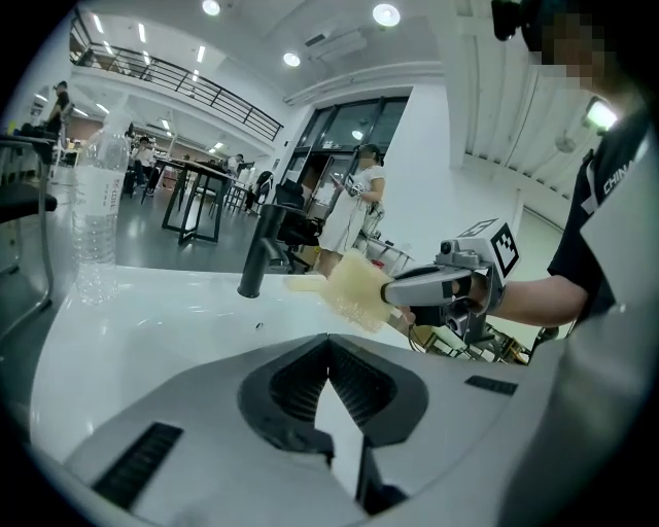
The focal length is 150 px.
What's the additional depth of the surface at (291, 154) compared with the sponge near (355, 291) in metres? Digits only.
4.38
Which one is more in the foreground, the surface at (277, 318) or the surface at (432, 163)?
surface at (277, 318)
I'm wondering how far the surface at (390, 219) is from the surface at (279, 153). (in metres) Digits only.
4.51
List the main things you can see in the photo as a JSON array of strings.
["clear plastic bottle", "white tabletop", "dark faucet-like object", "pale yellow sponge-like object", "hand-held gripper with a marker cube", "black and grey gripper jaws", "people", "dark-framed tables", "chairs", "balcony railing", "ceiling lights", "windows"]
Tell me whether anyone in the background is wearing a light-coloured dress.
Yes, a person standing in the background is wearing a light-coloured dress.
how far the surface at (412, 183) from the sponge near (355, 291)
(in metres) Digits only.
2.77
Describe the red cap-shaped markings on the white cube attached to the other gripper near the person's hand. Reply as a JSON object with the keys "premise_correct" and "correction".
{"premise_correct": false, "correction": "The markings on the white cube are not red or cap-shaped; they are black, square, code-like patterns."}
